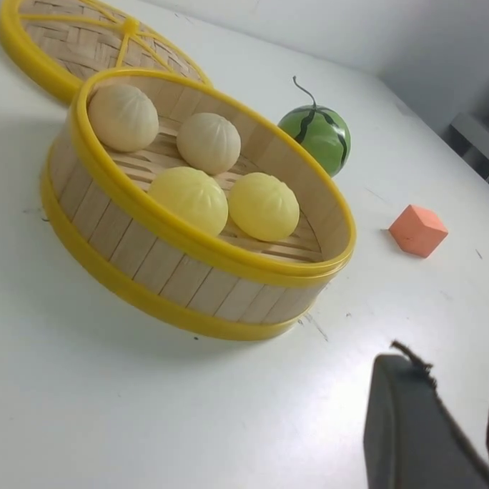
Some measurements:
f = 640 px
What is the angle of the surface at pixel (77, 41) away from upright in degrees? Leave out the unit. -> 75
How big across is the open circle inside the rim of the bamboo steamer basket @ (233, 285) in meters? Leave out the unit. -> 0.204
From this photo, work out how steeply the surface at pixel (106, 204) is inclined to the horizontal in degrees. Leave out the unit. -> 88
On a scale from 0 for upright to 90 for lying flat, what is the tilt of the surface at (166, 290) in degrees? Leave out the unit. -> 0
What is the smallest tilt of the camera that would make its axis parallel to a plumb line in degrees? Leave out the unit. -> 60
